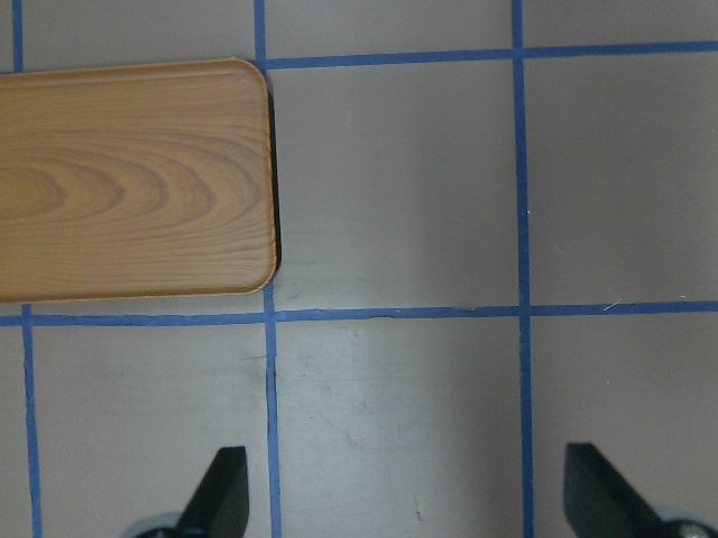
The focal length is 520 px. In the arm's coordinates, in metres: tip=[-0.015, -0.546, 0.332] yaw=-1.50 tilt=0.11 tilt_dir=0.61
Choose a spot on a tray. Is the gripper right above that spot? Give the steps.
Tray: at (125, 179)
Going straight down, the gripper lands at: (395, 326)
Offset right in the picture ≈ -0.257 m
Offset up in the picture ≈ 0.145 m
Picture right, in the arm's axes = (cos(yaw), sin(yaw)) = (cos(-1.50), sin(-1.50)) = (0.071, -0.997)
Picture up, in the arm's axes = (-sin(yaw), cos(yaw)) = (0.997, 0.071)
Move = offset right × picture right + offset up × picture up = -0.257 × (0.071, -0.997) + 0.145 × (0.997, 0.071) = (0.126, 0.267) m
New position = tip + move = (-0.015, -0.546) + (0.126, 0.267) = (0.111, -0.279) m
Length of the move = √(0.126² + 0.267²) = 0.295 m
Lined up (within 0.02 m)? 0.295 ≥ 0.02, so no
